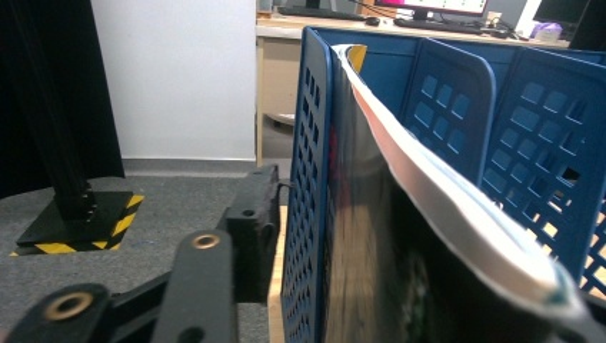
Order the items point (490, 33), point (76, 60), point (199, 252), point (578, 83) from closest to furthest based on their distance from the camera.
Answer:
point (199, 252), point (578, 83), point (76, 60), point (490, 33)

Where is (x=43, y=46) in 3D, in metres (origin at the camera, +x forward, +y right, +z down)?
(0.972, -0.821, -0.395)

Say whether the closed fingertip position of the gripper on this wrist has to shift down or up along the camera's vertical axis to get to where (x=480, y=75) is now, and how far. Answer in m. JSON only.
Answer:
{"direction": "up", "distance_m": 0.056}

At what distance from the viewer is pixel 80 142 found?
114.5cm

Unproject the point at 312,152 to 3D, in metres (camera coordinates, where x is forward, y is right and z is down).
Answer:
(0.177, 0.005, -0.011)

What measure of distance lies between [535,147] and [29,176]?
1503 mm

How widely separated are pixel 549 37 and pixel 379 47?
6.543 feet

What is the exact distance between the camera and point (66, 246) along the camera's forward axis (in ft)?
3.61

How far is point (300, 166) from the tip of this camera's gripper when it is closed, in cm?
9.9

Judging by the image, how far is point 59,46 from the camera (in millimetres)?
978

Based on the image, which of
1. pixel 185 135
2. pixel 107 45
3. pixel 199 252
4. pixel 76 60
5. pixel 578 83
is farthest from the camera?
pixel 185 135

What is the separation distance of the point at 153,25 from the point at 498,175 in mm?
1334

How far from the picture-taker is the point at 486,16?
5.901ft

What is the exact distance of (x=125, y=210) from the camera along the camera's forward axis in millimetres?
1278

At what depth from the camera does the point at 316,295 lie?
0.17 m

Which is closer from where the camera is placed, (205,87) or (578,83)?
(578,83)

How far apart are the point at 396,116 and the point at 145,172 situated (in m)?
1.52

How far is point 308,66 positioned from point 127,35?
4.322 ft

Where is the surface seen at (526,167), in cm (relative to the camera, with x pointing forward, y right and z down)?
(22.6, 16.5, -0.2)

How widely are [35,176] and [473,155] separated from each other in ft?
4.83

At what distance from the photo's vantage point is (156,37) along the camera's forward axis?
4.016ft

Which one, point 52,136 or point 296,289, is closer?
point 296,289

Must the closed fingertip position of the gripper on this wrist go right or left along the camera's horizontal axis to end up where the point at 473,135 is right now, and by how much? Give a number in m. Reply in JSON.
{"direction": "right", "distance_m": 0.080}

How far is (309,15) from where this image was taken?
148.3 cm

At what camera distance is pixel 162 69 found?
4.230ft

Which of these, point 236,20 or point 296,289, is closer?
point 296,289

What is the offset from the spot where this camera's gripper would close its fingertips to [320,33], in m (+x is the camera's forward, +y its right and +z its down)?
(0.090, 0.001, -0.097)
